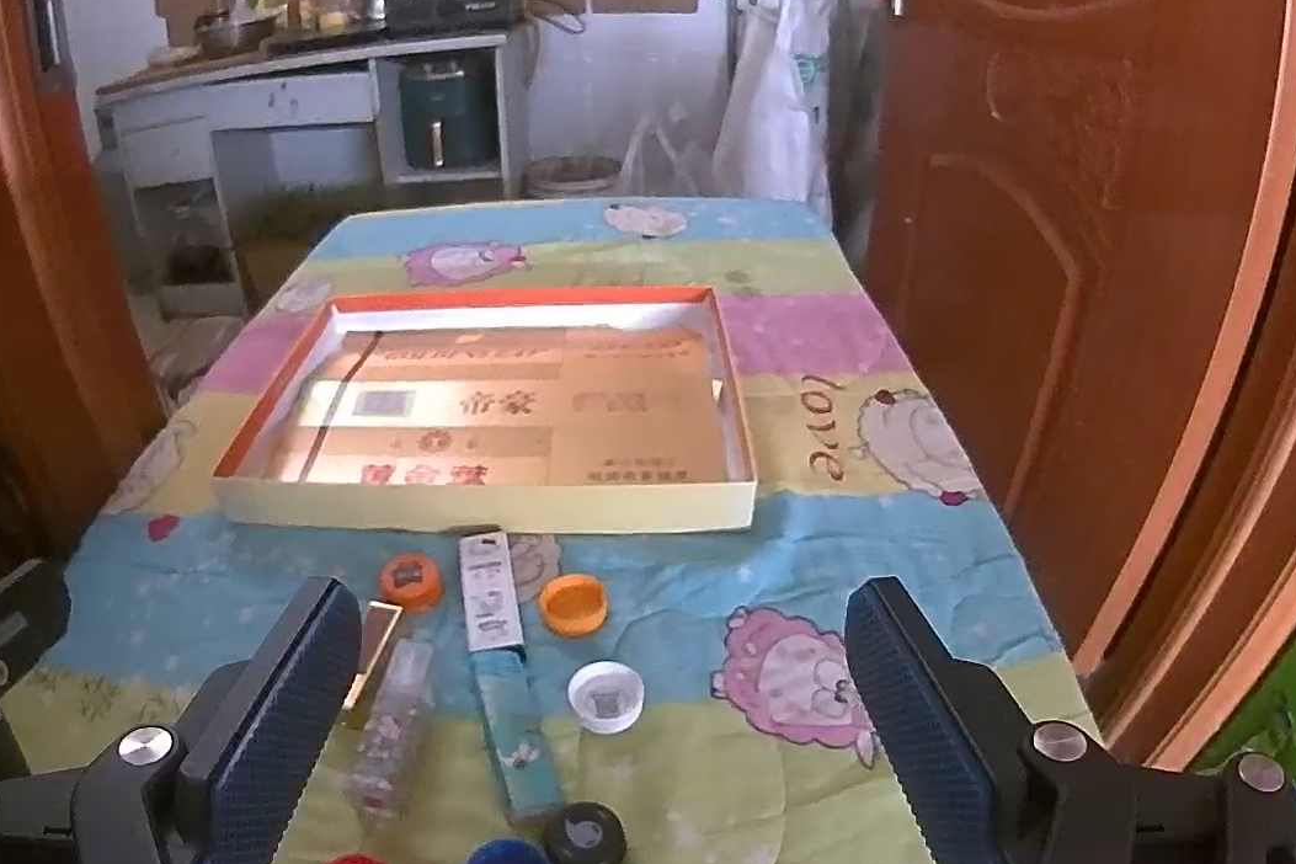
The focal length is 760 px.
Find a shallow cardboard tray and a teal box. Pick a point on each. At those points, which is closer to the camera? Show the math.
Shallow cardboard tray: at (489, 508), depth ≈ 38.4 cm
Teal box: at (522, 742), depth ≈ 27.4 cm
Depths: 27.4 < 38.4
Closer: teal box
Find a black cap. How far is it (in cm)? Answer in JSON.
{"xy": [584, 841], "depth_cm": 23.7}
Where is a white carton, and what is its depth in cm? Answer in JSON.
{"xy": [491, 595], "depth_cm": 34.3}
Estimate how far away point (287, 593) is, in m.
0.352
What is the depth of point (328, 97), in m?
1.732
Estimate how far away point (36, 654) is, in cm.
11.9
